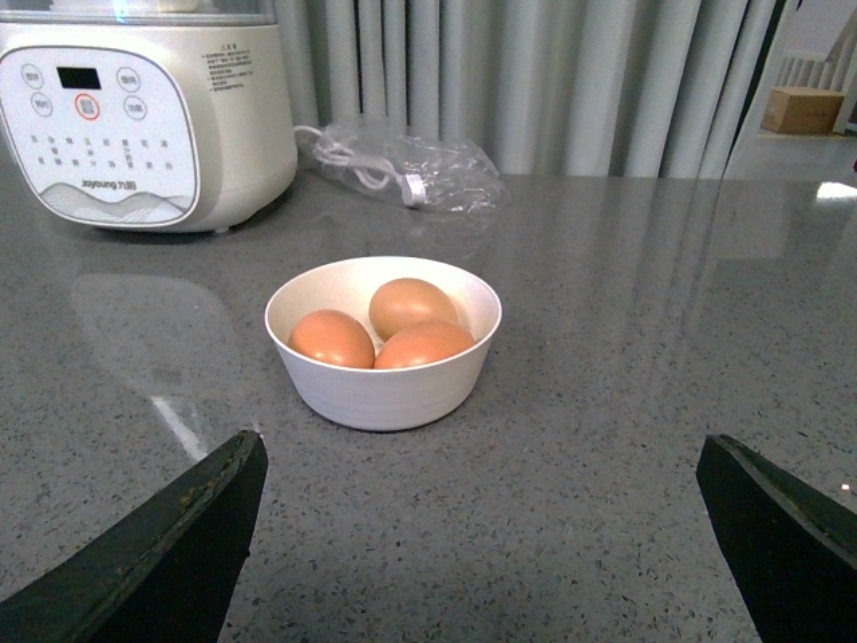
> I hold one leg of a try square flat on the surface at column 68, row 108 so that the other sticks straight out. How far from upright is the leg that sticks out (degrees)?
about 89°
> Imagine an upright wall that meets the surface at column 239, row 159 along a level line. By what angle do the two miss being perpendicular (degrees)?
about 88°
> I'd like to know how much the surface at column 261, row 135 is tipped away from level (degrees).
about 90°
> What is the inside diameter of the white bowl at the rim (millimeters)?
about 111 millimetres
